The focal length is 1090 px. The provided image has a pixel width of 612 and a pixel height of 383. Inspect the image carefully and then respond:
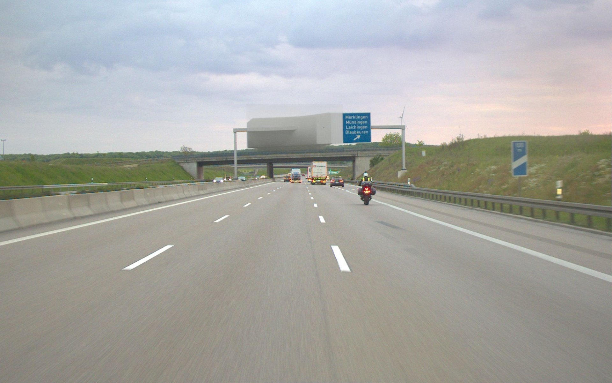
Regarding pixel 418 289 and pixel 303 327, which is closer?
pixel 303 327

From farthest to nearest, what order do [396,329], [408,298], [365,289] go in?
1. [365,289]
2. [408,298]
3. [396,329]

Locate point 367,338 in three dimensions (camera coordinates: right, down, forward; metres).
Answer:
(0.59, 1.39, 10.20)

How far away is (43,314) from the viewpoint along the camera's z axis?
38.6 ft

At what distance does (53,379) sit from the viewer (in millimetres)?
8106

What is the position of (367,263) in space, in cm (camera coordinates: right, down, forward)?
(108, 129, 1873)

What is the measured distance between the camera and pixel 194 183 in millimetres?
73345

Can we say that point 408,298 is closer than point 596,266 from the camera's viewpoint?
Yes

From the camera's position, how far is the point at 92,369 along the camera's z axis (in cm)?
848

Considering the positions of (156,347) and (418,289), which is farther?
(418,289)

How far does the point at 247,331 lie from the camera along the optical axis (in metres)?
10.6

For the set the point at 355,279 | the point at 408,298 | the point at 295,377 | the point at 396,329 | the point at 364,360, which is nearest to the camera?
the point at 295,377

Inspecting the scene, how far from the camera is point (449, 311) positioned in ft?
40.7

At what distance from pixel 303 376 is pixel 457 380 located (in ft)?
3.78

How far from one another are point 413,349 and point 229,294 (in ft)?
15.3

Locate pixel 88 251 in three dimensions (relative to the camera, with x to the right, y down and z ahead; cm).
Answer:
(-416, 121, 2108)

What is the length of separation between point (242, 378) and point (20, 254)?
1293cm

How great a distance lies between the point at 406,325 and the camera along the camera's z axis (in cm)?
1105

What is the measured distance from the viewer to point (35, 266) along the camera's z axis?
17624 mm

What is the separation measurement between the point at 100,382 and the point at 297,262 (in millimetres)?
10923

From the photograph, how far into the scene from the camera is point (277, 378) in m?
8.13

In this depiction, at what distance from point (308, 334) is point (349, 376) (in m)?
2.13

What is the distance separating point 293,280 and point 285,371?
23.3ft
